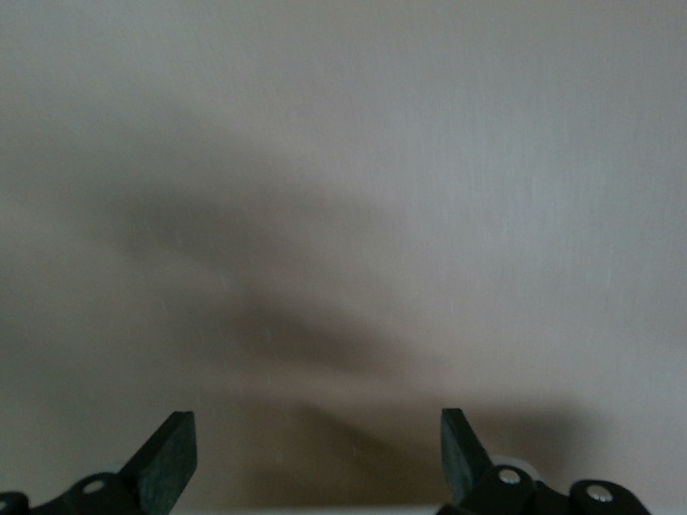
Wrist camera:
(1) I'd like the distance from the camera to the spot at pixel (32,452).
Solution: It's about 220 mm away.
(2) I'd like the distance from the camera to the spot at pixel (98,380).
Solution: It's about 212 mm away.
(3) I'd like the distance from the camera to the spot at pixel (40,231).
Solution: It's about 197 mm away.
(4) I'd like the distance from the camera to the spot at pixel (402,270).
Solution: It's about 200 mm away.
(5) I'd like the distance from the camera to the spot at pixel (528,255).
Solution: It's about 198 mm away.
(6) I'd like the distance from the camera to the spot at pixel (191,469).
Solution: It's about 146 mm away.
